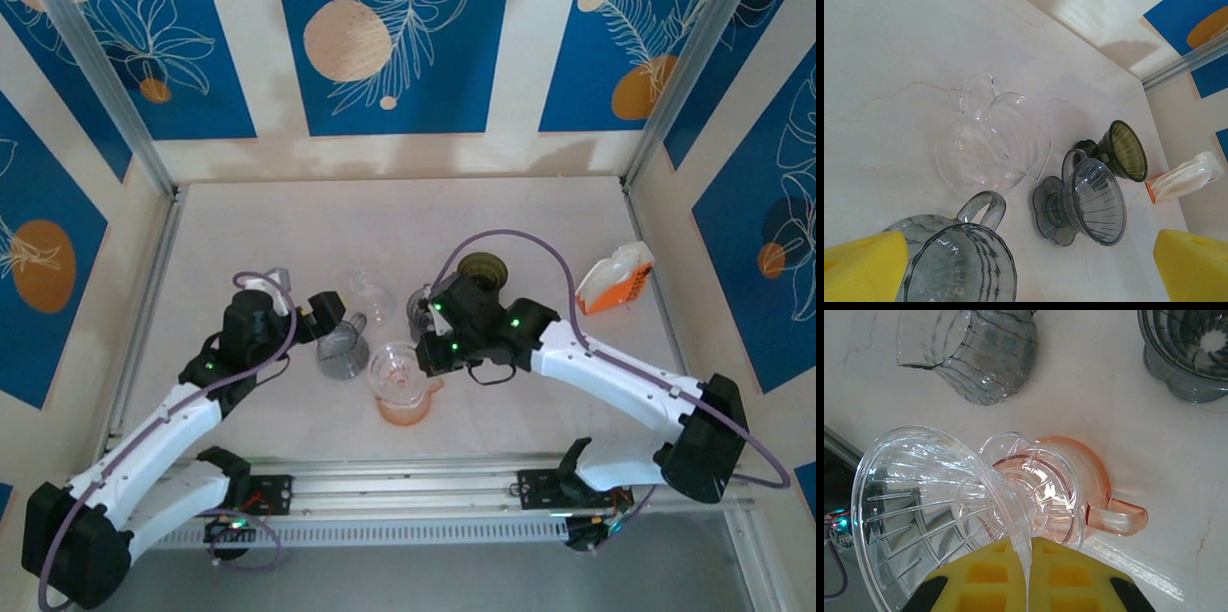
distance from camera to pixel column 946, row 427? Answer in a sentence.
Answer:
The distance from the camera to pixel column 946, row 427 comes out to 12.1 inches.
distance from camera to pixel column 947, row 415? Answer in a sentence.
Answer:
The distance from the camera to pixel column 947, row 415 comes out to 12.1 inches.
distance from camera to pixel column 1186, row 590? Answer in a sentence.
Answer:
The distance from the camera to pixel column 1186, row 590 comes out to 8.2 inches.
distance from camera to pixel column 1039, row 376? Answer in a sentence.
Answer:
The distance from the camera to pixel column 1039, row 376 comes out to 10.0 inches.
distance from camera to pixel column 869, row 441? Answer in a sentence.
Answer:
The distance from the camera to pixel column 869, row 441 comes out to 14.7 inches.
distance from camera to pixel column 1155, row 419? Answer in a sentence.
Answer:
The distance from the camera to pixel column 1155, row 419 comes out to 8.3 inches.
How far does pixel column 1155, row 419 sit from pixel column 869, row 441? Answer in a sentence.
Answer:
Pixel column 869, row 441 and pixel column 1155, row 419 are 15.1 inches apart.
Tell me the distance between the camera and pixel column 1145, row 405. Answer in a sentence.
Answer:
The camera sees pixel column 1145, row 405 at a depth of 8.4 inches.
